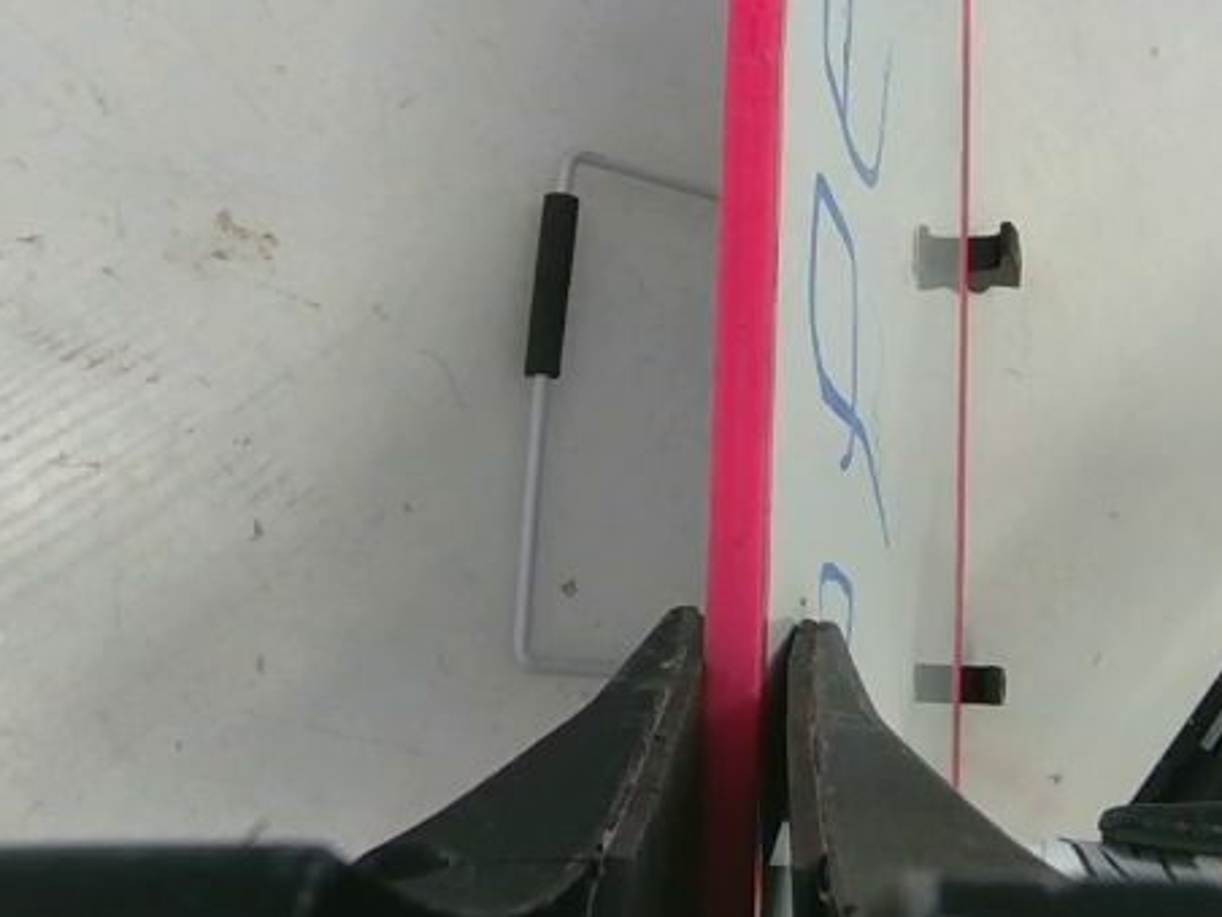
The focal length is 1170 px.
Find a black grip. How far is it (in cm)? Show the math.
Position in the image: (560, 206)
Edge pixels: (541, 373), (562, 193)
Size in the image = sqrt((562 - 541)**2 + (373 - 193)**2) = 181 px
True size ~ 5.3 cm
Depth = focal length * true size / size in the image = 1170 * 5.3 / 181 = 34.3 cm
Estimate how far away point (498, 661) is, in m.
0.33
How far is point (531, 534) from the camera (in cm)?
33.3
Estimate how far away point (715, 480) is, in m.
0.13
